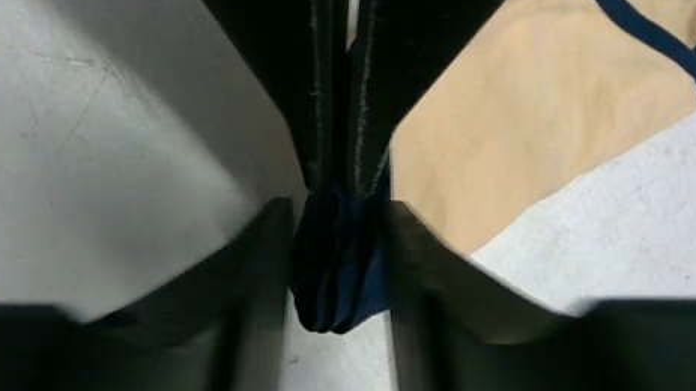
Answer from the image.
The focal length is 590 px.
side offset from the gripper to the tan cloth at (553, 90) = 73 mm to the right
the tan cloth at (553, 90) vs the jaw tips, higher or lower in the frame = higher
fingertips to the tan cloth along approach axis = 51 mm
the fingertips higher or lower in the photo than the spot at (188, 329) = higher
